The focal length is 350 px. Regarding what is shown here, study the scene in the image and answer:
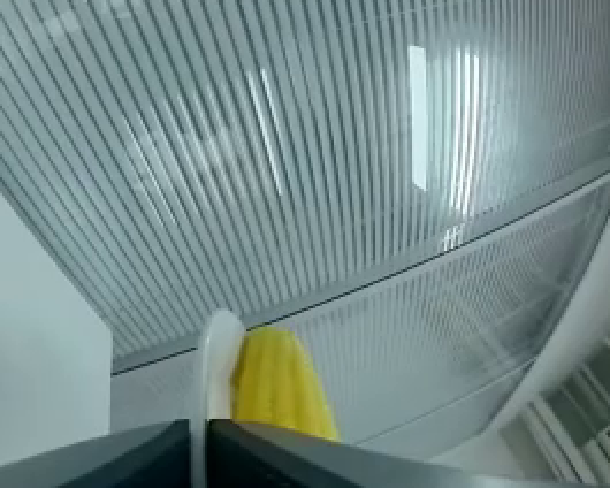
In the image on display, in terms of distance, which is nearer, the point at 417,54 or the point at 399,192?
the point at 417,54

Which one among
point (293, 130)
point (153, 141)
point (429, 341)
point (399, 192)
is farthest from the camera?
point (429, 341)

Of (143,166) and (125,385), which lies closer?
(143,166)

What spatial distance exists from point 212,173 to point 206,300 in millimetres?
298

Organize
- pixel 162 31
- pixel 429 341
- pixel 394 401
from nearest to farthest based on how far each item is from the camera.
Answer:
pixel 162 31
pixel 429 341
pixel 394 401

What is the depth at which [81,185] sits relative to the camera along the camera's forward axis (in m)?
0.472

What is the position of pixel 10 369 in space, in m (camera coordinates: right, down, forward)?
(-0.349, 0.156, 0.306)

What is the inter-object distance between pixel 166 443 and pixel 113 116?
49.2 cm

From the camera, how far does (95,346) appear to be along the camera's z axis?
21.75 inches

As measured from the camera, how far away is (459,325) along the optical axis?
3.919 ft

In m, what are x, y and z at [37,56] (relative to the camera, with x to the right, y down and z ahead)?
(-0.338, -0.263, 0.342)

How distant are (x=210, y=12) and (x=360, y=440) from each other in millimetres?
1774

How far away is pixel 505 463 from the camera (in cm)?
260.2

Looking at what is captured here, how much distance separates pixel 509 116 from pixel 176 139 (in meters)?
0.707

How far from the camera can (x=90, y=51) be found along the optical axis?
375 mm

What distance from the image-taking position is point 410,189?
29.46 inches

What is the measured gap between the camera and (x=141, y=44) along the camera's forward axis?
15.74 inches

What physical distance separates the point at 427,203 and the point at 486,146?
187 millimetres

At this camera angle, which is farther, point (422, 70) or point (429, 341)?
point (429, 341)

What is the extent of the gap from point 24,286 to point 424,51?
757mm

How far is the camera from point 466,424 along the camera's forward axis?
219.7 centimetres

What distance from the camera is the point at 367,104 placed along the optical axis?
598 millimetres

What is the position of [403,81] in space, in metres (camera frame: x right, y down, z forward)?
(0.181, -0.280, 0.598)
